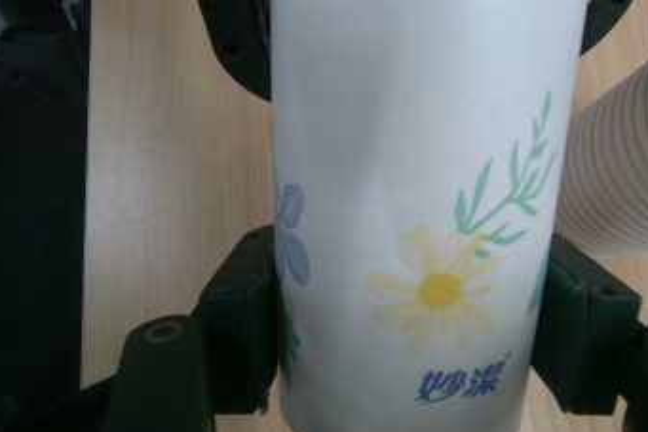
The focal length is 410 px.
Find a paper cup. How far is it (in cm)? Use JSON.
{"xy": [424, 86], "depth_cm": 4.9}
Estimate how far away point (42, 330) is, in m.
0.220
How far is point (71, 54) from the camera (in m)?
0.296
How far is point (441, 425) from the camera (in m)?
0.066
